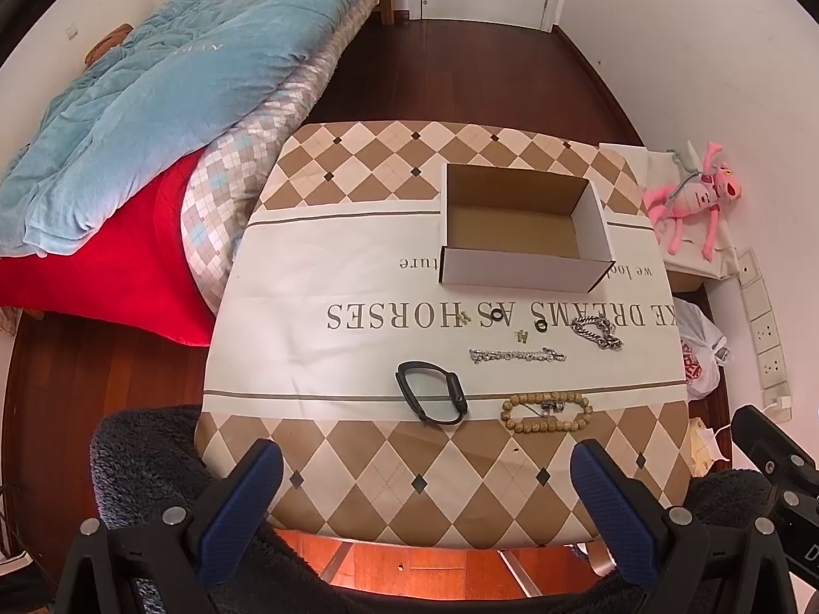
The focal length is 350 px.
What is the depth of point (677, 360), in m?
0.35
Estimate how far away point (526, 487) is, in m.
0.31
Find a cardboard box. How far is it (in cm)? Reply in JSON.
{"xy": [522, 228], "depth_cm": 40.7}
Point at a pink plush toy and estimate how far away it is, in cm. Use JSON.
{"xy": [696, 200], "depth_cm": 67.2}
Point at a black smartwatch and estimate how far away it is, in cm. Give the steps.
Position in the image: (455, 390)
Edges: (407, 402), (459, 380)
Size in pixels = √((459 - 407)² + (402 - 380)²) = 56 px
True size ≈ 5.5 cm
Distance from the camera = focal length · true size / size in pixels = 350 · 5.5 / 56 = 34.4 cm
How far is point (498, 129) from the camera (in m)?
0.48
